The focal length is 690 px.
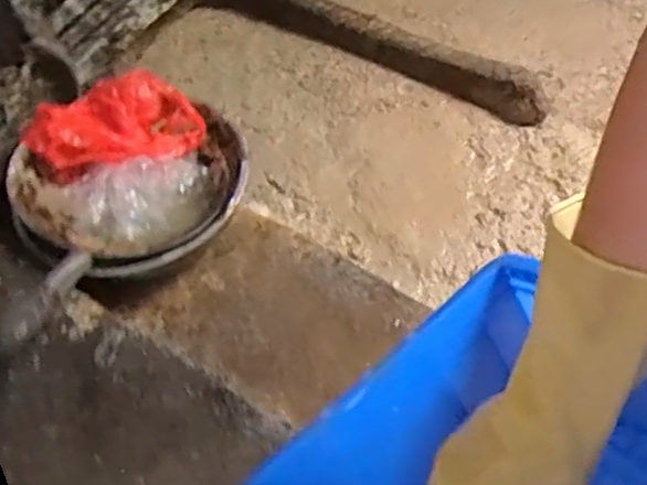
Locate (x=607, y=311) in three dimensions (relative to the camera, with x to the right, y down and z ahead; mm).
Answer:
(147, 36, 357)

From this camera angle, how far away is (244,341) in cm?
83.7

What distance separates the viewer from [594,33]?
129.7 centimetres

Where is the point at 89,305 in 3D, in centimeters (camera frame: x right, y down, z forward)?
(-27.2, 7.4, 80.5)

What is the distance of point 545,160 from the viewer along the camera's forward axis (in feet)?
3.710

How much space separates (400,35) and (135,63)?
0.471m

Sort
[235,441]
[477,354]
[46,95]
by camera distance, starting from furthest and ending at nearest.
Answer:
[46,95] → [235,441] → [477,354]

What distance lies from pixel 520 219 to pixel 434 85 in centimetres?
31.3

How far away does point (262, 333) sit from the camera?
32.90 inches

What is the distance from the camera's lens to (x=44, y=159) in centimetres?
89.2

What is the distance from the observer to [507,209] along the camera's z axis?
1.073 metres

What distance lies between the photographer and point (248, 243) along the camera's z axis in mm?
929

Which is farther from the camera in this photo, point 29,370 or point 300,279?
point 300,279

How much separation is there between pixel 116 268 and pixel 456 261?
1.595 ft

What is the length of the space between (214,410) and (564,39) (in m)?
0.982

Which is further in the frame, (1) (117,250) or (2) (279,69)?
(2) (279,69)

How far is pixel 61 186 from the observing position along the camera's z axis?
900 mm

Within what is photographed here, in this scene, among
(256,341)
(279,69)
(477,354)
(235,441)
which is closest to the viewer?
(477,354)

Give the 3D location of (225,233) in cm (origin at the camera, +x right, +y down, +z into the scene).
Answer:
(-13.0, -1.2, 91.7)

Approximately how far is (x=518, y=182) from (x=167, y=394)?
65.6cm

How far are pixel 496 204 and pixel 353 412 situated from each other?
59.2cm

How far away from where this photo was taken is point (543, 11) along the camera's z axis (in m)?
1.354
